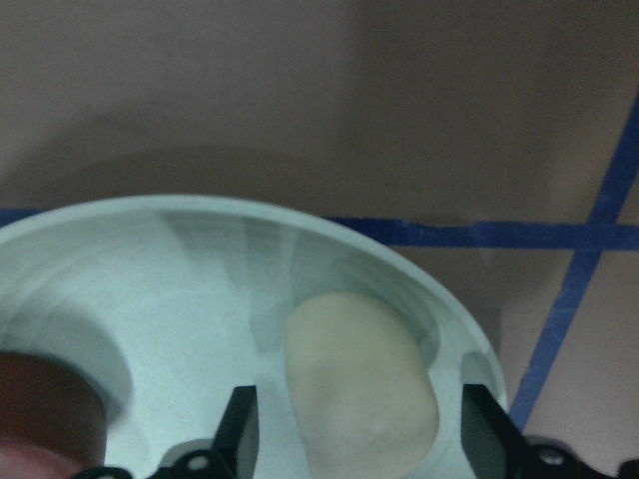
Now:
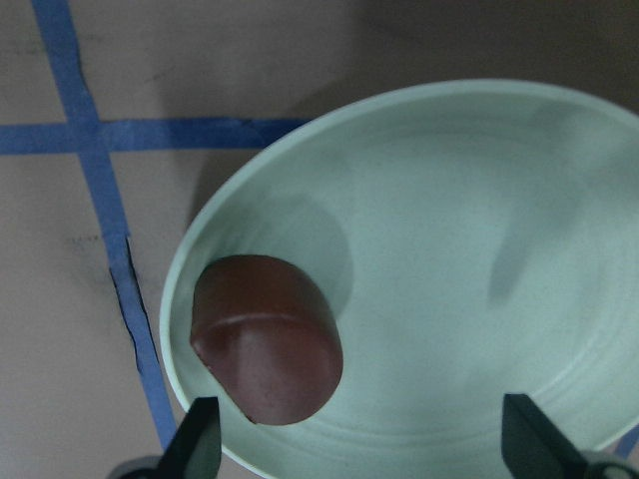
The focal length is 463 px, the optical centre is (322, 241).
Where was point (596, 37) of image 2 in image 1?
[347, 142]
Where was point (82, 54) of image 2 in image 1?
out of view
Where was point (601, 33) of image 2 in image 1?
[352, 139]
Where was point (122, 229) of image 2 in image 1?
out of view
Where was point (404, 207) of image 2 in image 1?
[170, 302]
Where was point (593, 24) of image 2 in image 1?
[341, 130]
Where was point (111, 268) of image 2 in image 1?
out of view
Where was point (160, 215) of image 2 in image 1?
out of view
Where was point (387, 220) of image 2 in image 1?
[154, 315]
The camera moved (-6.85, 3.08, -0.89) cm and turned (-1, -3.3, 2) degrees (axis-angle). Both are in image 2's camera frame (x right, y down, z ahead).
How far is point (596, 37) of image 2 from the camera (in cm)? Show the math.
Match in image 1: (347, 142)
Lens distortion: small
Without the rotation = (347, 142) rotated by (1, 3.3, -2) degrees = (370, 132)
Disparity in x = 370 - 596 = -226 px
Pixels from centre = 370 - 322 = 48 px
Depth = (focal length × move right - pixels from centre × move ahead) / disparity = (463 × (-6.85) - 48 × (-0.89)) / (-226) = (-3171.55 - (-42.72)) / (-226) = -3128.83 / (-226) = 13.8 cm
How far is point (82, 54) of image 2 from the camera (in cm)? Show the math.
Match in image 1: out of view, so can't triangulate
Depth by eye ≈ 13.6 cm
